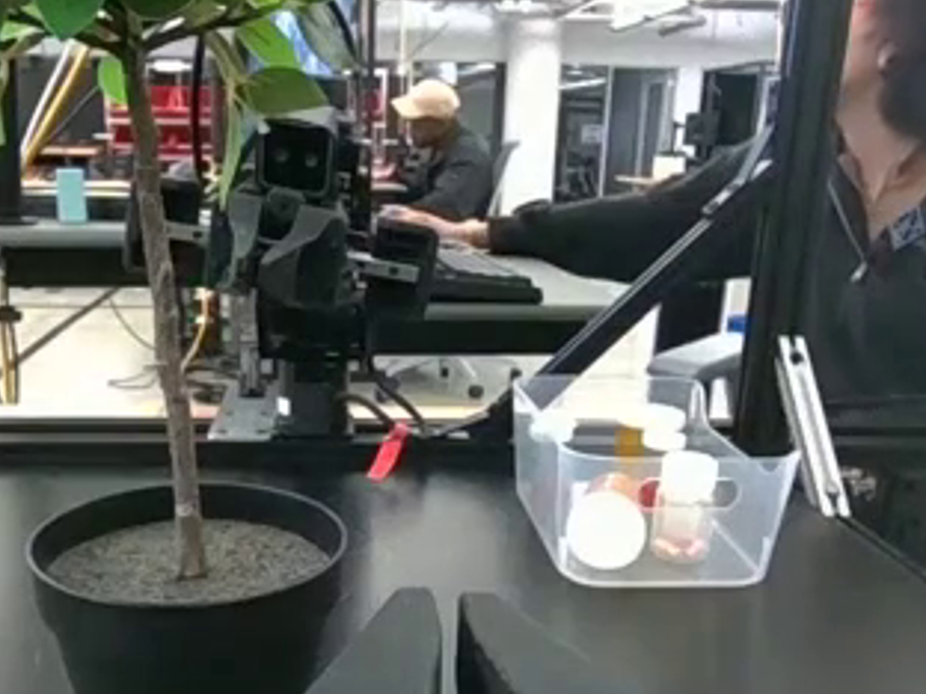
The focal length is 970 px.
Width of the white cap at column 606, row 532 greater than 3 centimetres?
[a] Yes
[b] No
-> [a]
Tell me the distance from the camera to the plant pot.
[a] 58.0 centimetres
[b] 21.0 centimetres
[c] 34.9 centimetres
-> [c]
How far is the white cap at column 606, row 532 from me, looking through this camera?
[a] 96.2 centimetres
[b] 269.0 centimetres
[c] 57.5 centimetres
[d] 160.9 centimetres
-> [c]
